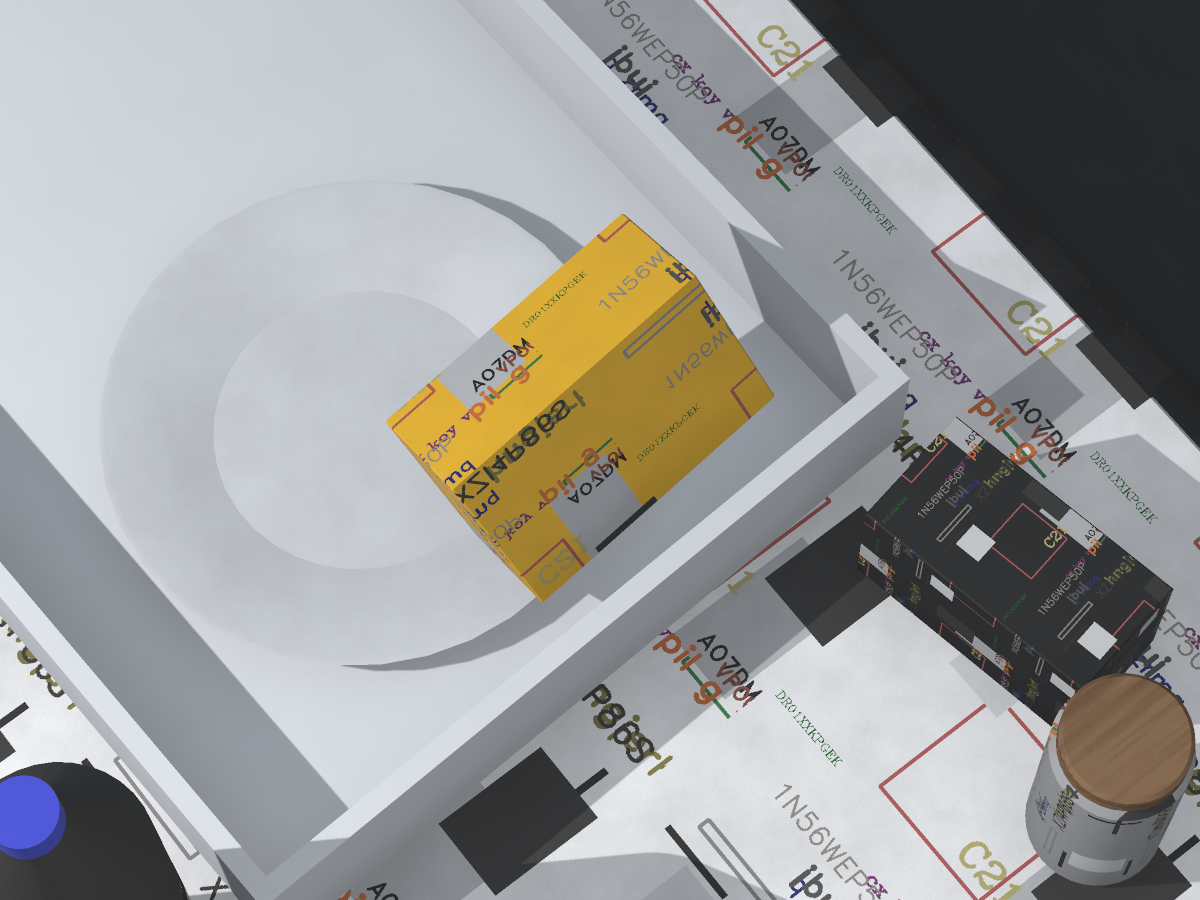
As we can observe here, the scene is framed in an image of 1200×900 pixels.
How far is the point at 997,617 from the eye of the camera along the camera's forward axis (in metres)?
1.682

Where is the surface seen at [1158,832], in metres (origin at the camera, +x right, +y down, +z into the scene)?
(0.256, 0.176, 1.646)

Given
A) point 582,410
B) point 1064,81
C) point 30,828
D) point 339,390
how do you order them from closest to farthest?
point 30,828 → point 582,410 → point 339,390 → point 1064,81

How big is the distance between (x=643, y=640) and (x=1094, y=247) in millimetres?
1054

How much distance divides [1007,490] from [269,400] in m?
0.377

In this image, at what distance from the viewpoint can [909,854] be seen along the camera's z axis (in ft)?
5.645

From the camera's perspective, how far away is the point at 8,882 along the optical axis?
1.441 m

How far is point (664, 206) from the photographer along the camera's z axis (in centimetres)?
183.2

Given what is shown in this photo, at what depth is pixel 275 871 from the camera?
164.6 cm

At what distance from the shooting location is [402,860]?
5.656ft

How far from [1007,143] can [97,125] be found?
103.7 centimetres

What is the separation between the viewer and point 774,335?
1818mm

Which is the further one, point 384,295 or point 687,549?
point 384,295

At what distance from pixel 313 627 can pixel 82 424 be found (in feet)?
0.547

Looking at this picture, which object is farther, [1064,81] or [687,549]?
[1064,81]

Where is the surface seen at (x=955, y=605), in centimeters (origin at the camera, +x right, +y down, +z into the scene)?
(16.9, 7.4, 170.8)

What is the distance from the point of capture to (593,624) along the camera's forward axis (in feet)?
5.535
